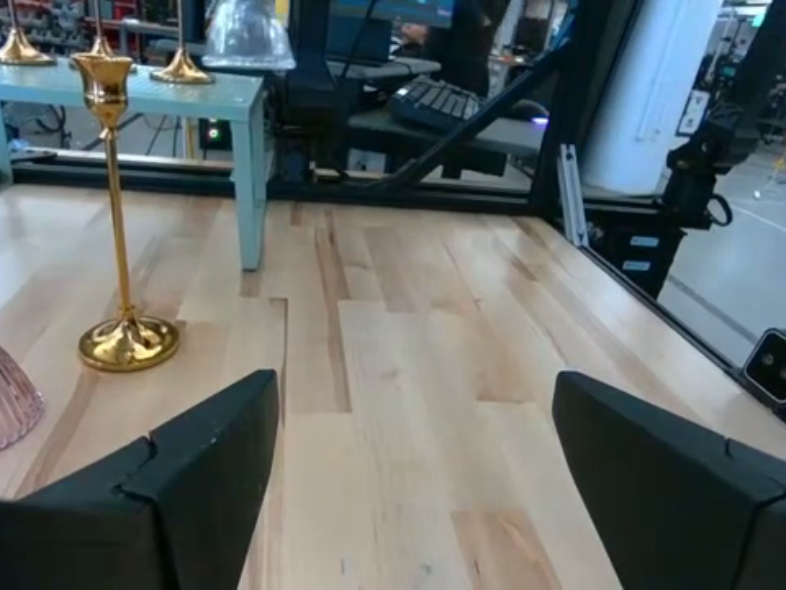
How far forward, along the gripper's axis, is the tall gold holder at (x=131, y=341) from the tips of the jaws? Give it in millimeters. Answer in JSON. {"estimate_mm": 228}
How far should you strafe to line up with the tall gold holder at (x=131, y=341)? Give it in millimeters. Answer in JSON. Positive means right. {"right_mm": -172}
